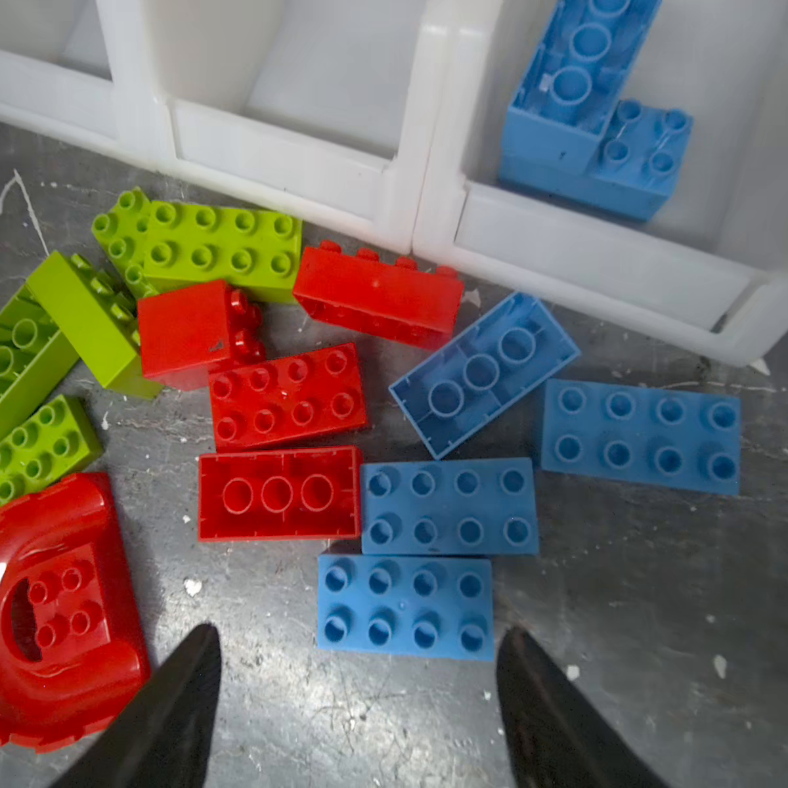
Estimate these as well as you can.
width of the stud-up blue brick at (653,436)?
0.031m.
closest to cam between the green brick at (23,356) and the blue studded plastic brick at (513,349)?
The blue studded plastic brick.
